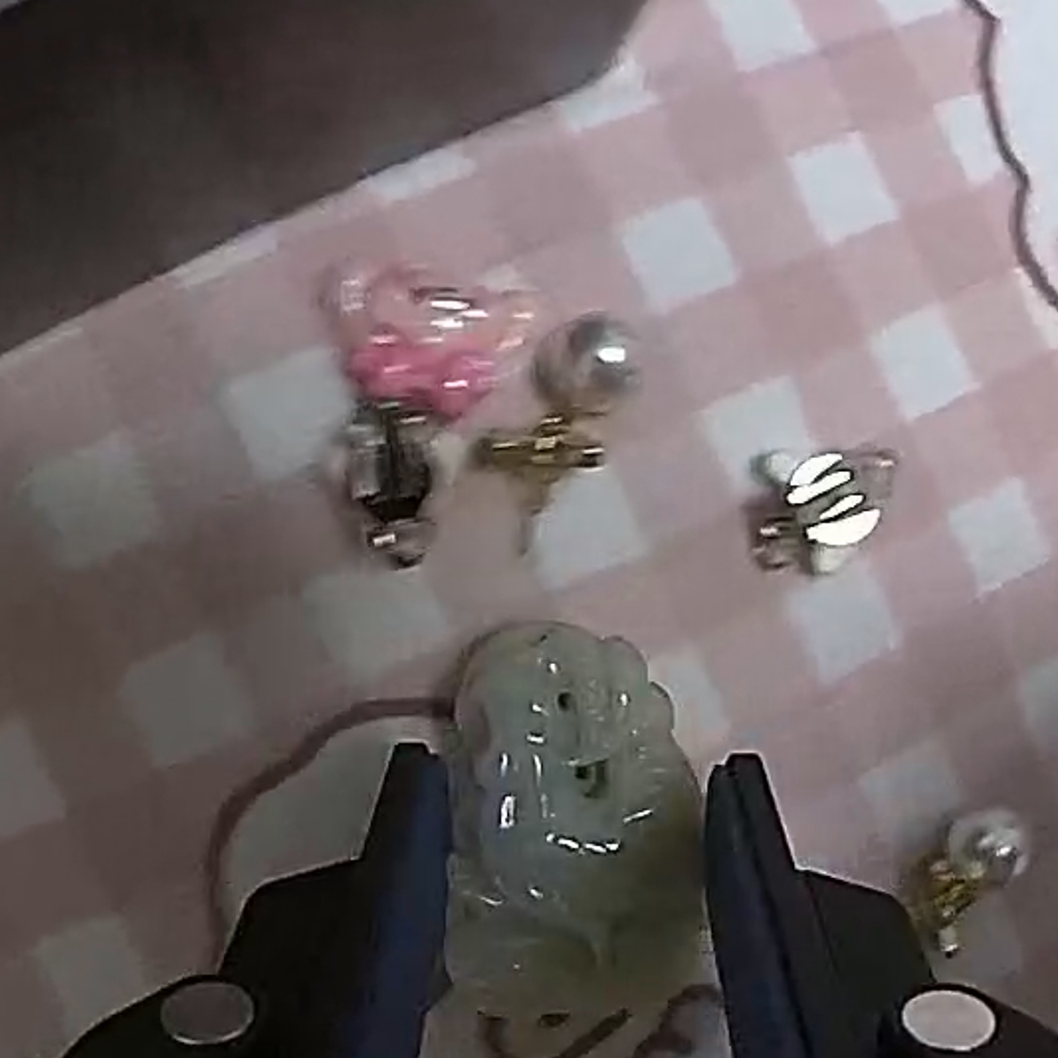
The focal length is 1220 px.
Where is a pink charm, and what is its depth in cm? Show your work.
Position in the image: (424, 339)
Endpoints: (331, 319), (506, 362)
Apparent size = sqrt((506 - 331)^2 + (362 - 319)^2) = 180 px
True size: about 2.0 cm
Depth = focal length * true size / apparent size = 1220 * 2.0 / 180 = 13.6 cm
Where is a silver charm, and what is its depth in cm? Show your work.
Position in the image: (831, 500)
Endpoints: (825, 452), (825, 573)
Apparent size = 573 - 452 = 121 px
True size: about 1.4 cm
Depth = focal length * true size / apparent size = 1220 * 1.4 / 121 = 14.1 cm
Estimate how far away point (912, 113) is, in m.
0.150
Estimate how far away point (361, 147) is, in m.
0.123
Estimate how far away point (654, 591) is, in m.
0.138
